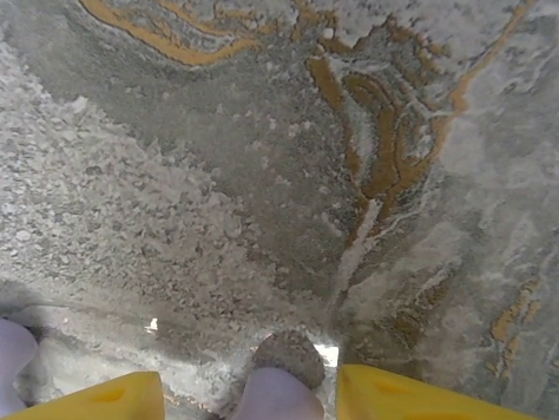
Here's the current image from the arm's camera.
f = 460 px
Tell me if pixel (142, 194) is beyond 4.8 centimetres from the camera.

Yes.

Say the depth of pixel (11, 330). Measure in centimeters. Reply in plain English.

It's about 9.9 centimetres away.

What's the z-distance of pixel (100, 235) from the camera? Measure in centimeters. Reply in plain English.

It's 9.4 centimetres away.

